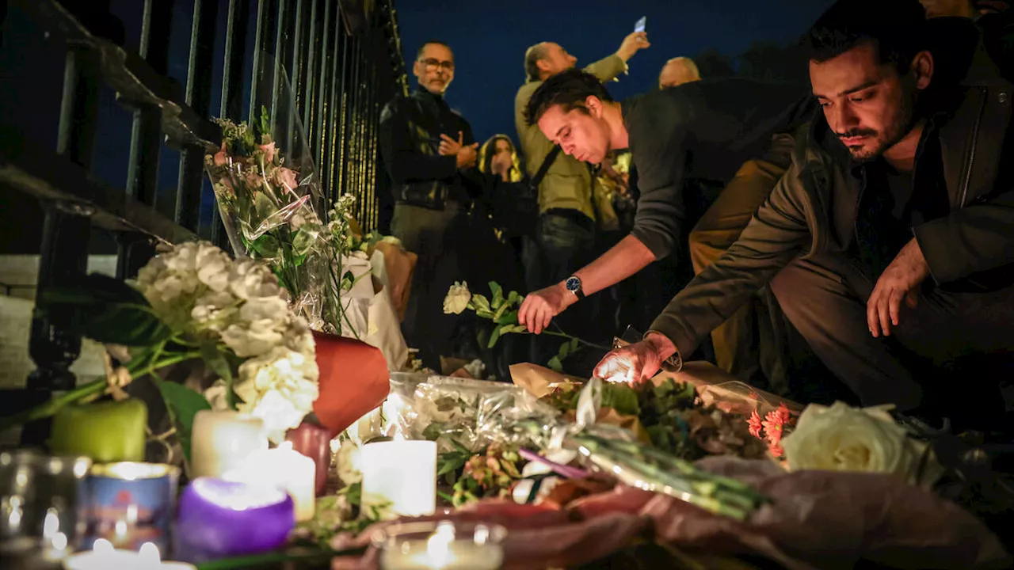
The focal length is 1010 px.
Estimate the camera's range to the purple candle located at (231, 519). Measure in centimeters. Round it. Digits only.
71
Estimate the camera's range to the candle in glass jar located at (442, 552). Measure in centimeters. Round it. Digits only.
63
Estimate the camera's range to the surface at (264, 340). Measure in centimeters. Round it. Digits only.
87
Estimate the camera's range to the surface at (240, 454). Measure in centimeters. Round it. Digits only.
84
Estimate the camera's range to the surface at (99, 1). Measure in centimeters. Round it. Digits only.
97
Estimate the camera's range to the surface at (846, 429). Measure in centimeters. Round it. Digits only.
83
